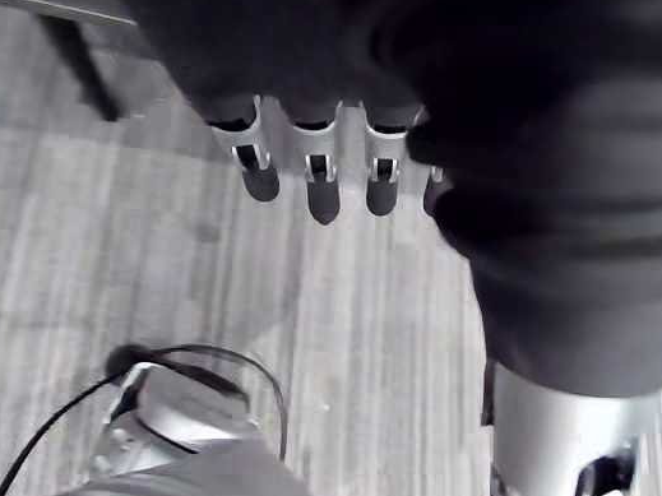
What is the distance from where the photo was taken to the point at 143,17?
0.074 metres

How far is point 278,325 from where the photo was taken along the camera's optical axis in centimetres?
59.0

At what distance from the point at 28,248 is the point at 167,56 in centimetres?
60.2

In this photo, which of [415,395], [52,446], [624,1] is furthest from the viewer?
[415,395]

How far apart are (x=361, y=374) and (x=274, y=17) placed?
1.919 ft

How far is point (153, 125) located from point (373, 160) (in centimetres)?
57.1

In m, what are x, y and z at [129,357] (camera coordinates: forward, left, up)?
(0.541, 0.270, -0.149)

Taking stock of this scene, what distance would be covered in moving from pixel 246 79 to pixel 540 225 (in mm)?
66

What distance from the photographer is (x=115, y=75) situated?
0.642m

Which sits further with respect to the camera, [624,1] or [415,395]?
[415,395]

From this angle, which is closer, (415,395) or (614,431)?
(614,431)

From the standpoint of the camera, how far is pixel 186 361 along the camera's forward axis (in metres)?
0.553

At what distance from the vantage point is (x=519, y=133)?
0.140 feet

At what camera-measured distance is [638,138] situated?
0.037 metres

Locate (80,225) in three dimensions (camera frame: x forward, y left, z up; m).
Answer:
(0.576, 0.348, 0.031)

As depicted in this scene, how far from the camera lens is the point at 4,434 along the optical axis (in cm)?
49.8

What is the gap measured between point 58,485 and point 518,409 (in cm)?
62.7

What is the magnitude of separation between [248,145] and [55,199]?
22.04 inches

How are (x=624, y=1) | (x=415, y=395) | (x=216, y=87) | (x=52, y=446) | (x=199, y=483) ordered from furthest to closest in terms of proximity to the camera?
(x=415, y=395) → (x=52, y=446) → (x=199, y=483) → (x=216, y=87) → (x=624, y=1)

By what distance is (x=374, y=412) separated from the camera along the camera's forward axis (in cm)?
58.7

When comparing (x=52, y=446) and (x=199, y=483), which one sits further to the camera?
(x=52, y=446)

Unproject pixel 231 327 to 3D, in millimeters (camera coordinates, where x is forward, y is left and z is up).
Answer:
(577, 145, -117)

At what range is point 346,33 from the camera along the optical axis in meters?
0.063
